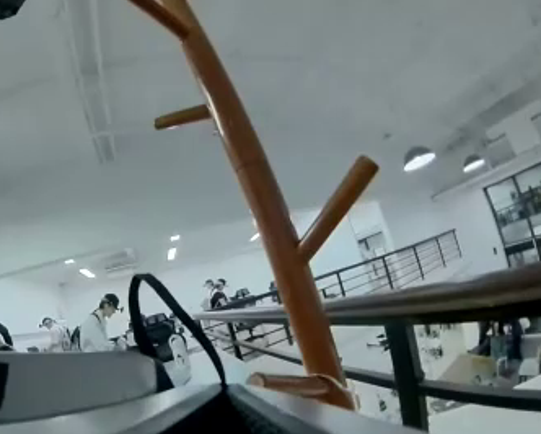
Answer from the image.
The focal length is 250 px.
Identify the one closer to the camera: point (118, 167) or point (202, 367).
point (202, 367)
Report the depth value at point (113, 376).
~7 cm
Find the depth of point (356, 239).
~538 cm
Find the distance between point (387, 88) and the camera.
~346 cm
